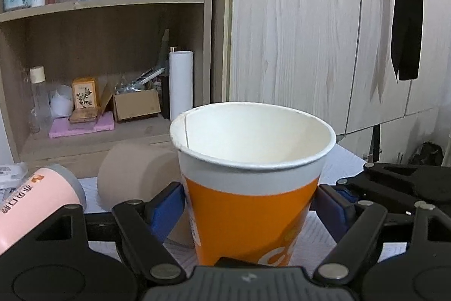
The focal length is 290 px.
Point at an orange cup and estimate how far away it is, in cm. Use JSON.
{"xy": [227, 188], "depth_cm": 12.2}
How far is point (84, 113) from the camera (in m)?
0.658
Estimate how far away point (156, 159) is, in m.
0.232
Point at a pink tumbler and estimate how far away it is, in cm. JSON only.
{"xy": [53, 186], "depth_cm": 20.3}
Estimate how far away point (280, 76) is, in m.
0.653
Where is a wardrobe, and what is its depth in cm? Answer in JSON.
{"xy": [302, 36], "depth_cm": 64.2}
